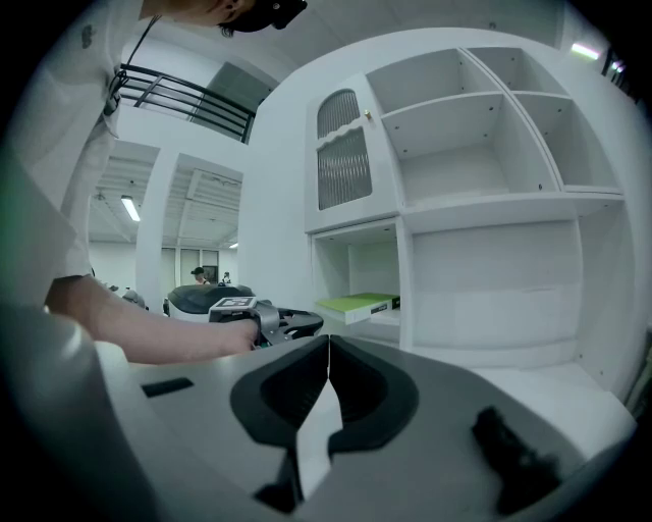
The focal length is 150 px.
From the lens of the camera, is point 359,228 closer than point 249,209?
Yes

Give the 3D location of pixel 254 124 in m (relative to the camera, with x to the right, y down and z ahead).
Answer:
(-1.107, -2.044, 1.743)

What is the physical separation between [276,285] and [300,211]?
1.770ft

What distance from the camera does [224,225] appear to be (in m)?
3.814

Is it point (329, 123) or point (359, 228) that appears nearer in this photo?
point (359, 228)

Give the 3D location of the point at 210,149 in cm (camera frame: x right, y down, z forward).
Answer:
(-138.5, -131.1, 131.7)

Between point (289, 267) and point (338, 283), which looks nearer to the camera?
point (338, 283)

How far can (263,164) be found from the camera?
1.322 metres

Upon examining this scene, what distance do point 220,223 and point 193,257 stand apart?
7.776ft

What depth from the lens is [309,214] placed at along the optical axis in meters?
0.491

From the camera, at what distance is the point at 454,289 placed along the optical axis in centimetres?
42.9

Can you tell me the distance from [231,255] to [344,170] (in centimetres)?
579.5

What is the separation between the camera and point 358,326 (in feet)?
2.089

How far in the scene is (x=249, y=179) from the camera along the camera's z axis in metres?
1.519

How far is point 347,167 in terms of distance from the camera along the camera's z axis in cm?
41.0

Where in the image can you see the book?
(357,303)

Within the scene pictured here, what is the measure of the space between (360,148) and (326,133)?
18.2 centimetres

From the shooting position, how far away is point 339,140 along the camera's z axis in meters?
0.429
